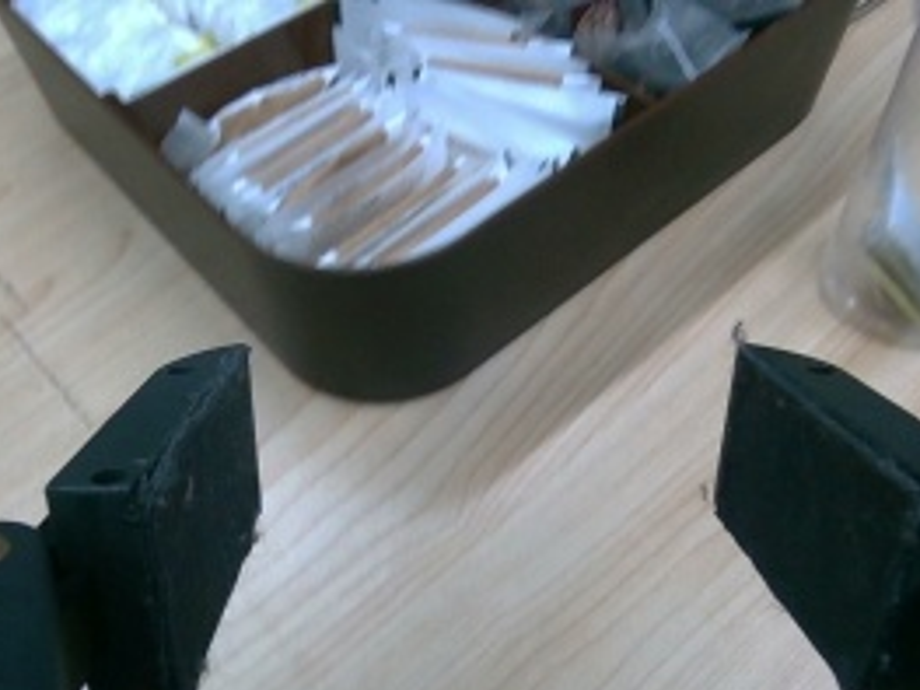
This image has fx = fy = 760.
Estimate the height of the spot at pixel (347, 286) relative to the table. Its height is 57 mm.
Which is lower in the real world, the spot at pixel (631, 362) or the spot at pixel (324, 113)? The spot at pixel (631, 362) is lower.
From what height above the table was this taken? It's 203 mm up.
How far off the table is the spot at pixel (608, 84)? Its height is 52 mm.
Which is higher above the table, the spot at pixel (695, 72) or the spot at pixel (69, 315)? The spot at pixel (695, 72) is higher.
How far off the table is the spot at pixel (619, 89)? Its height is 52 mm.
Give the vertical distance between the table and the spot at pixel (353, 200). Its height is 53 mm.
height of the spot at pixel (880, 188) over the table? It's 49 mm up.
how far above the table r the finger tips The tips are 113 mm up.
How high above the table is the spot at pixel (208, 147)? Its height is 50 mm.
